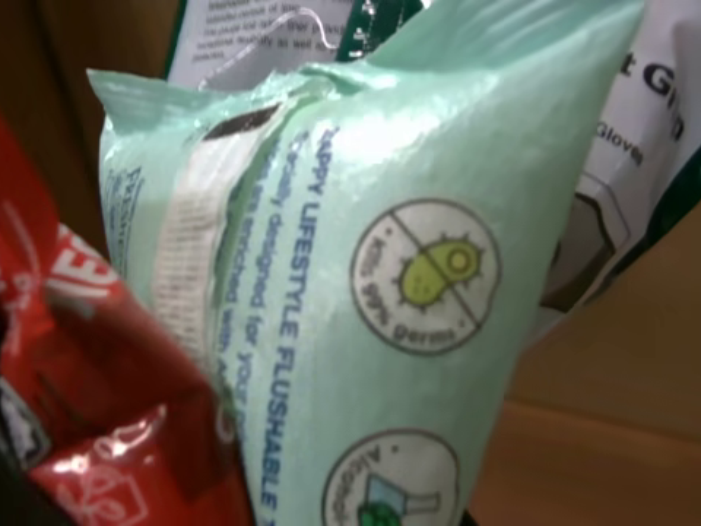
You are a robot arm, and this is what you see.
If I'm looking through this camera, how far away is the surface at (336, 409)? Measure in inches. 2.3 inches.
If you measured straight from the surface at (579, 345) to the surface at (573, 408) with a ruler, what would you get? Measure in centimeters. 11.2 centimeters.
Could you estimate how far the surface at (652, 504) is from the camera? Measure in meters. 0.553 meters.
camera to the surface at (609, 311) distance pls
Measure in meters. 0.551 meters.
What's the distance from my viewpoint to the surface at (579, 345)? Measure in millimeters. 589 millimeters.
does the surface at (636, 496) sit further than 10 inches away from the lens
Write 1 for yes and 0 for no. 1
